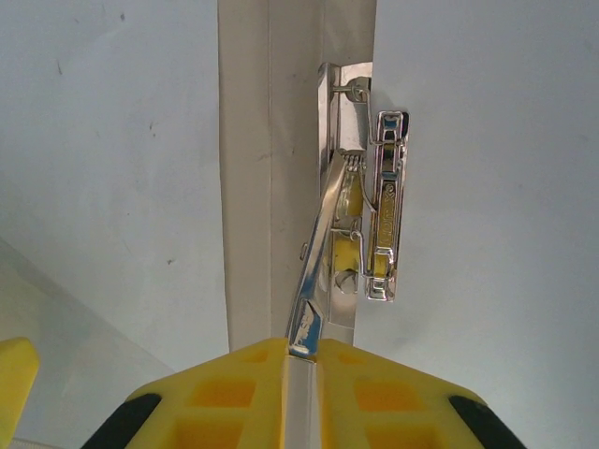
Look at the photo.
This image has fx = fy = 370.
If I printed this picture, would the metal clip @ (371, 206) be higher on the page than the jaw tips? Yes
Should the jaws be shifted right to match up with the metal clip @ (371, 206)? Yes
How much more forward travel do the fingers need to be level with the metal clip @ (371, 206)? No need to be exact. 56 millimetres
